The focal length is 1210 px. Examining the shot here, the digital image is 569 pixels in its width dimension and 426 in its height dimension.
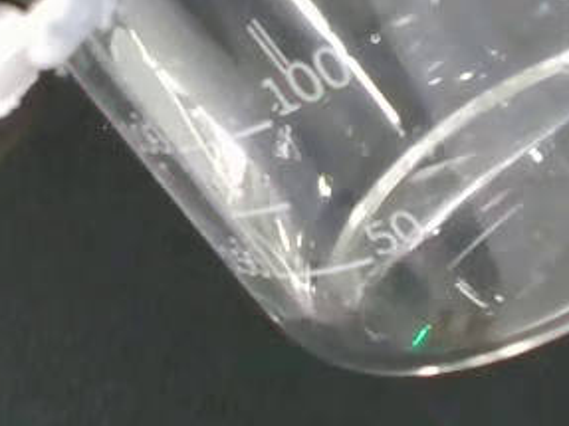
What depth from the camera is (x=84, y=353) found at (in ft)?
0.85

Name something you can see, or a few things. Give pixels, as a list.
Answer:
- held beaker (456, 104)

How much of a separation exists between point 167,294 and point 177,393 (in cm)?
2.2

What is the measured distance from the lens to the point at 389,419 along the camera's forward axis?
269 millimetres

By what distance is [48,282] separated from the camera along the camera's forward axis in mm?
256

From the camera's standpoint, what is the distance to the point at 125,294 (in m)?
0.26

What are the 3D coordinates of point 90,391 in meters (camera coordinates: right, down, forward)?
(-0.042, 0.039, 0.258)

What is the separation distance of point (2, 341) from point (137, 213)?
0.04 m

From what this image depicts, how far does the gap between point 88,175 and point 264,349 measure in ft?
0.18

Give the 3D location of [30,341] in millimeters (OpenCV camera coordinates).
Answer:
(-54, 28, 256)

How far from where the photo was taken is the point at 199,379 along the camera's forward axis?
10.32 inches

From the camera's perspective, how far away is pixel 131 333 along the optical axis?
10.21 inches

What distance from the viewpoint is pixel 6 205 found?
0.26 meters

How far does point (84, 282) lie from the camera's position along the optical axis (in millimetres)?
258
